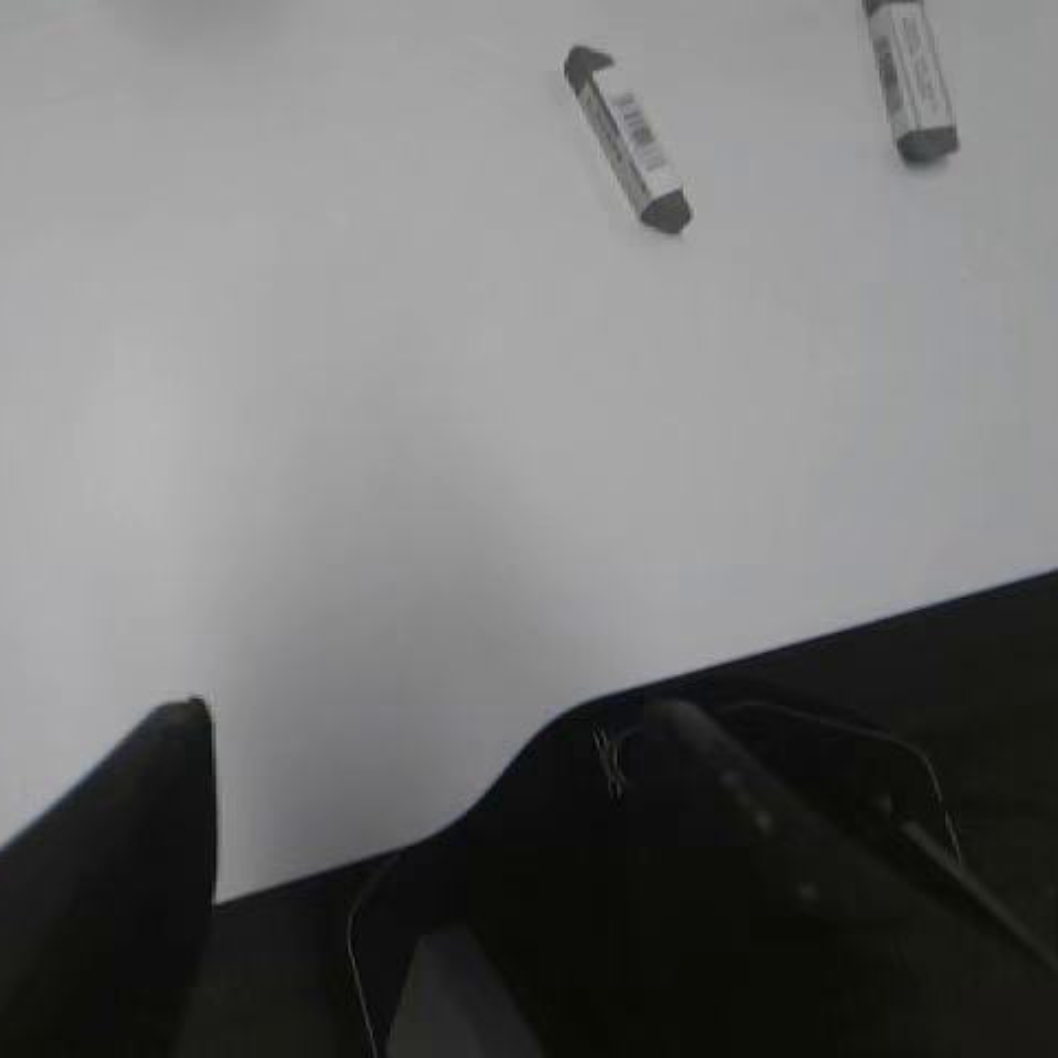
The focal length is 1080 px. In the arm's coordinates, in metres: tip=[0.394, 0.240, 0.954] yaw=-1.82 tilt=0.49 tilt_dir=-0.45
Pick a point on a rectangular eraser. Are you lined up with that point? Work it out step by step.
Rectangular eraser: at (640, 159)
Going straight down, the gripper lands at: (337, 690)
Gap right in the picture ~ 0.088 m
Gap up in the picture ~ 0.160 m
Picture right, in the arm's axes = (cos(yaw), sin(yaw)) = (cos(-1.82), sin(-1.82)) = (-0.247, -0.969)
Picture up, in the arm's axes = (-sin(yaw), cos(yaw)) = (0.969, -0.247)
Move = gap right * picture right + gap up * picture up = 0.088 * (-0.247, -0.969) + 0.160 * (0.969, -0.247) = (0.133, -0.125) m
Goal = tip + move = (0.394, 0.240) + (0.133, -0.125) = (0.527, 0.115) m
Distance to move = sqrt(0.133**2 + (-0.125)**2) = 0.183 m
Lined up (within 0.02 m)? 0.183 >= 0.02, so no
